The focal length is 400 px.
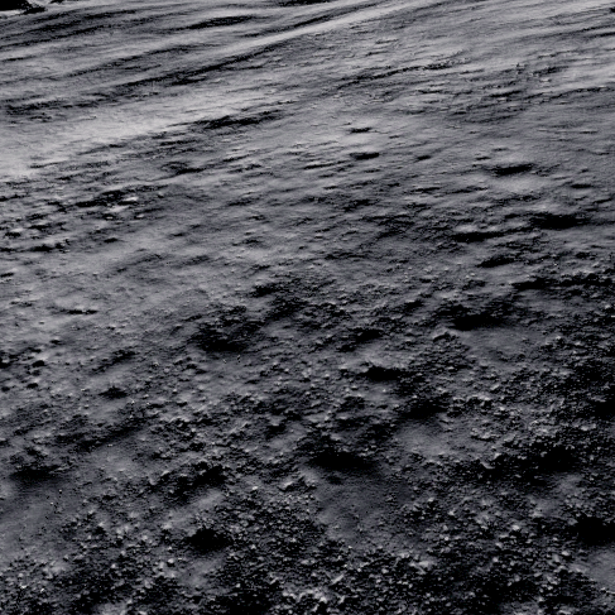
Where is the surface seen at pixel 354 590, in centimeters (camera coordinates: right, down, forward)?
(68, 400, 580)

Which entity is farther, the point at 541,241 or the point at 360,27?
the point at 360,27

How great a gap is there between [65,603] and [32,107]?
42.3m

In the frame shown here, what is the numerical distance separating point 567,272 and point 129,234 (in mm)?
13875

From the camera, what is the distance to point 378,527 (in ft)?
20.5

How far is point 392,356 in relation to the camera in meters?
8.35

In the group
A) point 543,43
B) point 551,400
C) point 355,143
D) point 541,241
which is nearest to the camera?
point 551,400

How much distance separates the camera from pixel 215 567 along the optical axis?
6394mm

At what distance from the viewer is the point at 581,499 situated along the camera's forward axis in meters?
5.81

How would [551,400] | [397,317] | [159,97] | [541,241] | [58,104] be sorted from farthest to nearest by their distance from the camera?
[58,104] > [159,97] > [541,241] > [397,317] > [551,400]

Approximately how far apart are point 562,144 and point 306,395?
11818 mm

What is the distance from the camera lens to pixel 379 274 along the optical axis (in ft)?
33.7

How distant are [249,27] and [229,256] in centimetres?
5980

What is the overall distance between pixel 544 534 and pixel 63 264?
49.6 feet

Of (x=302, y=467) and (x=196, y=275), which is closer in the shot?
(x=302, y=467)

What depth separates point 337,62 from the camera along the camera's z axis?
95.1ft

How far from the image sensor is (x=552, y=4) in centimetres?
2872

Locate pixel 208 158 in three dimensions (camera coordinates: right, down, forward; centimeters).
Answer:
(-471, -725, 1980)

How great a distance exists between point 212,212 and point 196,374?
25.0 feet

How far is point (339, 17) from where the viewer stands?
4791cm

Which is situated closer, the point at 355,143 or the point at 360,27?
the point at 355,143

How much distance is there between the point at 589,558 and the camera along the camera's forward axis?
535cm

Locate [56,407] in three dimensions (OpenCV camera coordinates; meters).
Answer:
(-5.46, 2.17, 9.34)
